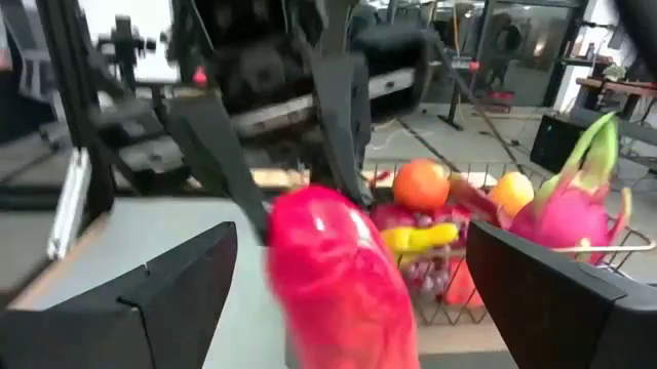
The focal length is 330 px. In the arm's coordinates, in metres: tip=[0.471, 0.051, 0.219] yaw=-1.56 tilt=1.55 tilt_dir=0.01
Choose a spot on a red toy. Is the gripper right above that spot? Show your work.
Red toy: at (339, 277)
Going straight down, the gripper lands at: (355, 272)
Offset right in the image ~ -0.006 m
Offset up in the image ~ -0.001 m
Image right, in the arm's axes = (cos(yaw), sin(yaw)) = (cos(-1.56), sin(-1.56)) = (0.011, -1.000)
Image up, in the arm's axes = (-sin(yaw), cos(yaw)) = (1.000, 0.011)
Move = offset right * image right + offset up * image up = -0.006 * (0.011, -1.000) + (-0.001) * (1.000, 0.011) = (-0.001, 0.006) m
Goal = tip + move = (0.471, 0.051) + (-0.001, 0.006) = (0.470, 0.057) m
Distance to move = sqrt((-0.001)**2 + 0.006**2) = 0.006 m
Lined up (within 0.02 m)? 0.006 < 0.02, so yes
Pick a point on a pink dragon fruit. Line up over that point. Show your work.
Pink dragon fruit: at (575, 220)
Going straight down, the gripper lands at: (355, 272)
Offset right in the image ~ 0.233 m
Offset up in the image ~ 0.185 m
Image right, in the arm's axes = (cos(yaw), sin(yaw)) = (cos(-1.56), sin(-1.56)) = (0.011, -1.000)
Image up, in the arm's axes = (-sin(yaw), cos(yaw)) = (1.000, 0.011)
Move = offset right * image right + offset up * image up = 0.233 * (0.011, -1.000) + 0.185 * (1.000, 0.011) = (0.188, -0.231) m
Goal = tip + move = (0.471, 0.051) + (0.188, -0.231) = (0.659, -0.180) m
Distance to move = sqrt(0.188**2 + (-0.231)**2) = 0.298 m
Lined up already (within 0.02 m)? 0.298 >= 0.02, so no
